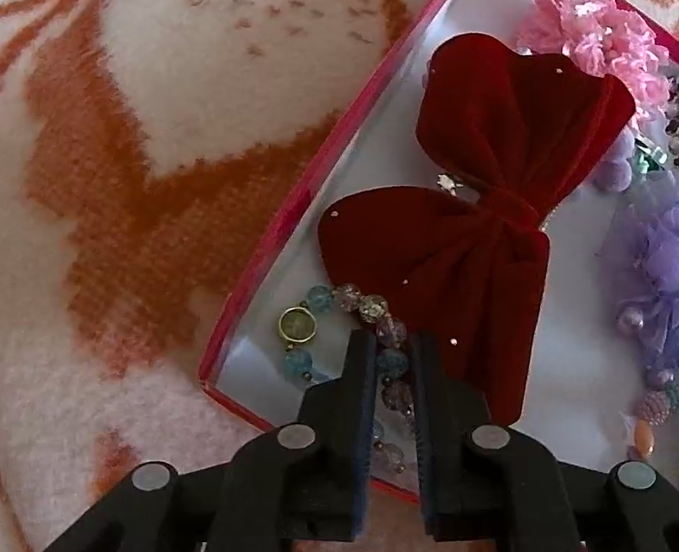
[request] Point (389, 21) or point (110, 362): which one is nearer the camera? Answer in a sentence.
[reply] Point (110, 362) is the nearer one.
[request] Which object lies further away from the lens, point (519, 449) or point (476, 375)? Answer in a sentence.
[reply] My answer is point (476, 375).
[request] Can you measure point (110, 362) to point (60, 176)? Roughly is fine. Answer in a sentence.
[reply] It comes to 7cm.
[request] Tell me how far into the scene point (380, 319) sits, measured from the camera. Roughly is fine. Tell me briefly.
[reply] About 14cm from the camera.
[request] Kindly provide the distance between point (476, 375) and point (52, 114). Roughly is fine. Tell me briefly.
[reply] Straight line: 17cm.
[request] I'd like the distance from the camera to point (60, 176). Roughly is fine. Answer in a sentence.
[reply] It's 14cm away.
